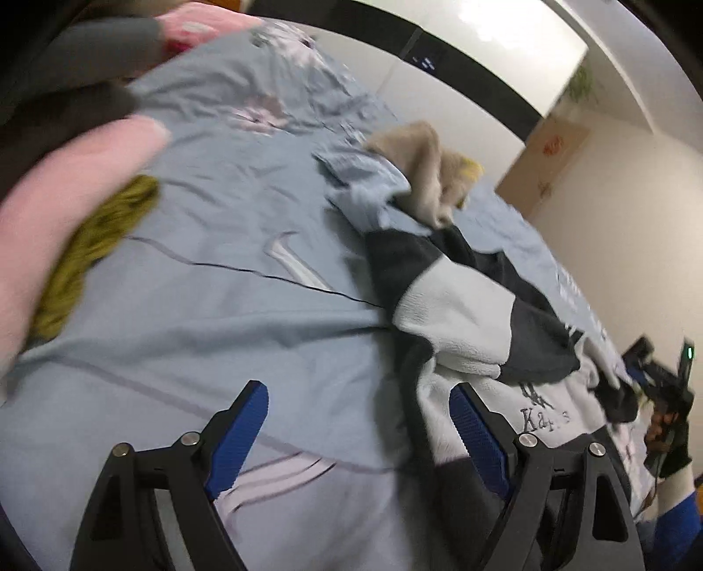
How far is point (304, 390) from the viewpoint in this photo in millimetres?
164

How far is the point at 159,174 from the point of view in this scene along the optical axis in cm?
23.1

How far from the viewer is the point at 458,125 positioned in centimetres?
139.1

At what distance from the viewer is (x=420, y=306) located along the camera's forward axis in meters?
0.215

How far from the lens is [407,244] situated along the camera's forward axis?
0.254m

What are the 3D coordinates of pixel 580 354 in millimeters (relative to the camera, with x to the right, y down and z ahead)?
(449, 95, 393)

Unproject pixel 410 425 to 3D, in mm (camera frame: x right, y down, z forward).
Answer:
(38, 83, 172)

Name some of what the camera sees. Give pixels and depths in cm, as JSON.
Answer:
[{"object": "bed", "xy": [229, 316], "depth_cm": 16.4}, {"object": "jacket", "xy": [457, 308], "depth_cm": 22.3}, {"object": "beige garment", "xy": [429, 176], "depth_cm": 38.8}]

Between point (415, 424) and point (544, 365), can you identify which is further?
point (544, 365)

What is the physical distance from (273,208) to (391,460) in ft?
0.922

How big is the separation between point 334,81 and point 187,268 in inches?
26.05

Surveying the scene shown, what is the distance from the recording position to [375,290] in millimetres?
269

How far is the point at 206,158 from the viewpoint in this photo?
0.932 feet

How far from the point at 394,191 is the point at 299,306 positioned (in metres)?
0.201

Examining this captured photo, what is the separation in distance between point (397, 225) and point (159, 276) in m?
0.315

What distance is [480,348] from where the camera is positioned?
8.16 inches

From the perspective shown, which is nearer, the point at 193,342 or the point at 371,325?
the point at 193,342

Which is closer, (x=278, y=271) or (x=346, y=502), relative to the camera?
(x=346, y=502)
